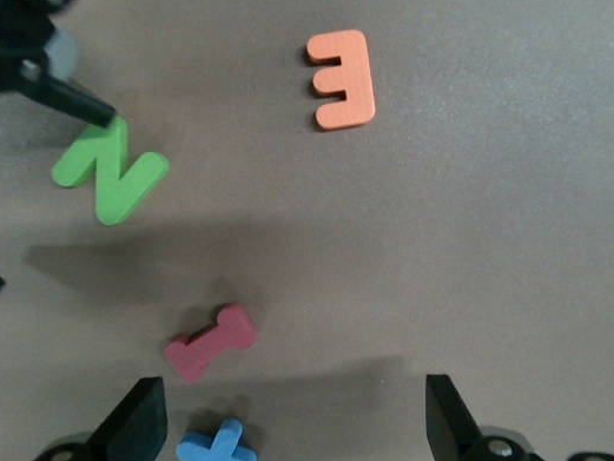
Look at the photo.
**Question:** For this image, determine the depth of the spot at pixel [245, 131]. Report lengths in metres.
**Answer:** roughly 0.16 m

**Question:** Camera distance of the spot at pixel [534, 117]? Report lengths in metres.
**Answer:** roughly 0.16 m

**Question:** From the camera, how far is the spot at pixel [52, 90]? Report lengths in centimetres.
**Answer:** roughly 13 cm

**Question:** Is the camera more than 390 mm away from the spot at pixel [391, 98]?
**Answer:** nope

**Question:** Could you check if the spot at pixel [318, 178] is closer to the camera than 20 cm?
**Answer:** yep

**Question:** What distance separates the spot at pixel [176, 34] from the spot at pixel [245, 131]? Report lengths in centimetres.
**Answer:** roughly 4 cm

